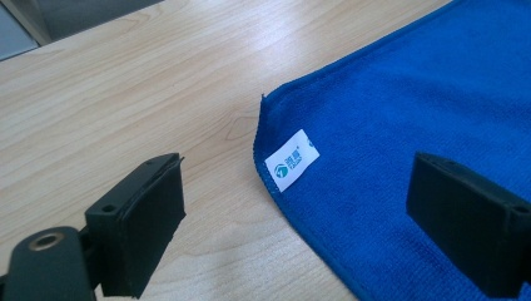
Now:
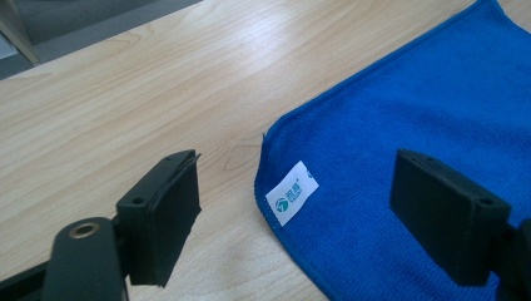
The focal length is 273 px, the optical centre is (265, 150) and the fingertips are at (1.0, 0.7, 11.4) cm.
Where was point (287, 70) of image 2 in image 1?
[292, 47]
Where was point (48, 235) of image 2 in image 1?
[55, 196]
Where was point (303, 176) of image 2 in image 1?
[304, 144]
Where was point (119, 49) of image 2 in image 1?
[129, 28]
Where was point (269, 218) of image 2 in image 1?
[268, 183]
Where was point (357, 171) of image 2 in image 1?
[359, 142]
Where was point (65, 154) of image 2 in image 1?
[74, 123]
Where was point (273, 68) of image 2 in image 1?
[279, 45]
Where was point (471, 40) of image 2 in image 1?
[483, 18]
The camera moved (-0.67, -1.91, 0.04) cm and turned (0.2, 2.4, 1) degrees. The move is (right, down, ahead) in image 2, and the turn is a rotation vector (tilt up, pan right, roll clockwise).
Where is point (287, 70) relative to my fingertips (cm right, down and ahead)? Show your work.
Match in image 1: (292, 47)
Lens distortion: small
Without the rotation = (292, 47) rotated by (-0.2, -2.4, -1) degrees = (279, 48)
Parallax in y = 48 − 70 = -22 px
Pixels from centre = 48 − 150 = -102 px
Depth = (focal length × move down − pixels from centre × move ahead) / parallax = (273 × (-1.91) − (-102) × 0.04) / (-22) = (-521.43 − (-4.08)) / (-22) = -517.35 / (-22) = 23.5 cm
Right of the camera = (x − centre x) × depth / focal length = (287 − 265) × 23.5 / 273 = 1.9 cm
Down from the camera = (y − centre y) × depth / focal length = (70 − 150) × 23.5 / 273 = -6.9 cm
Offset = (right, down, depth) − fingertips = (1.9, -6.9, 23.5) − (1.0, 0.7, 11.4) = (0.9, -7.6, 12.1) cm
If I closed now, would that point be between the fingertips? no
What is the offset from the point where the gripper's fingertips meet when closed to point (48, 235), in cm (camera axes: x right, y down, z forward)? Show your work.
Match in image 1: (55, 196)
Lens distortion: small
Without the rotation = (55, 196) rotated by (-0.2, -2.4, -1) degrees = (37, 202)
Parallax in y = 202 − 235 = -33 px
Pixels from centre = 202 − 150 = 52 px
Depth = (focal length × move down − pixels from centre × move ahead) / parallax = (273 × (-1.91) − 52 × 0.04) / (-33) = (-521.43 − 2.08) / (-33) = -523.51 / (-33) = 15.9 cm
Right of the camera ≈ -12.9 cm
Down from the camera ≈ 5.0 cm
Offset = (right, down, depth) − fingertips = (-12.9, 5.0, 15.9) − (1.0, 0.7, 11.4) = (-13.9, 4.3, 4.5) cm
If I closed now, would that point be between the fingertips? no
